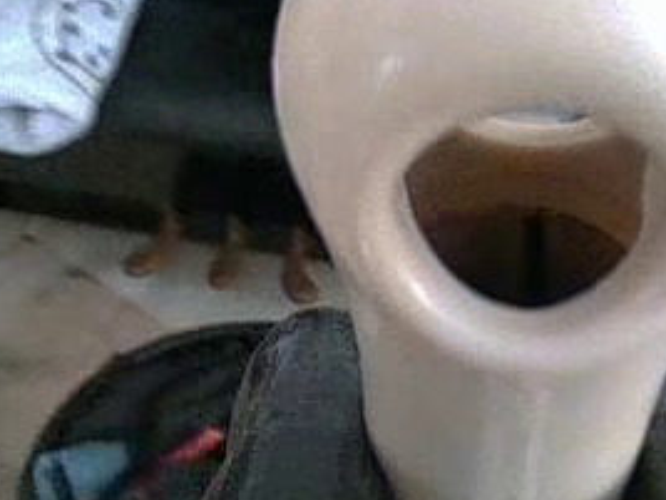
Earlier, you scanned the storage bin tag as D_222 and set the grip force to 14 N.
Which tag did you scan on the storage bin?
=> D_222
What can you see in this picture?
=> A glossy beige object with a rounded opening fills the right side, with dark fabric-like material below it, small brown feet on a pale floor behind, and a patterned white item at the top left.
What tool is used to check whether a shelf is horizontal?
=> A spirit level
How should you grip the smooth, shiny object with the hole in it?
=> Firmly but gently, so it doesn't slip
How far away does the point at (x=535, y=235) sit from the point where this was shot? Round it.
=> ~7 cm
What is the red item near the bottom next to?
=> The red item is next to a light blue item.
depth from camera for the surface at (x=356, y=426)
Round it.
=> ~7 cm
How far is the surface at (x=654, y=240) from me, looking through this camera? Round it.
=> ~6 cm
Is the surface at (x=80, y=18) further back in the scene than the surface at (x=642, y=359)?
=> Yes
